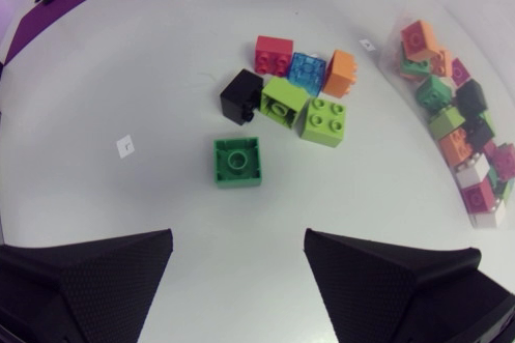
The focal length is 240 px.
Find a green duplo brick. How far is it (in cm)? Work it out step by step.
Position in the image: (284, 98)
Endpoints: (262, 90), (301, 111)
Size in the image = sqrt((301 - 262)^2 + (111 - 90)^2) = 44 px
True size ≈ 3.2 cm
Depth = focal length * true size / size in the image = 240 * 3.2 / 44 = 17.5 cm
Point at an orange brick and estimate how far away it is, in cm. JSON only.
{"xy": [341, 78], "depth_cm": 17.2}
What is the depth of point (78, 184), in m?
0.18
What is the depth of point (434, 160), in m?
0.18
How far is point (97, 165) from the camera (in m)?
0.19
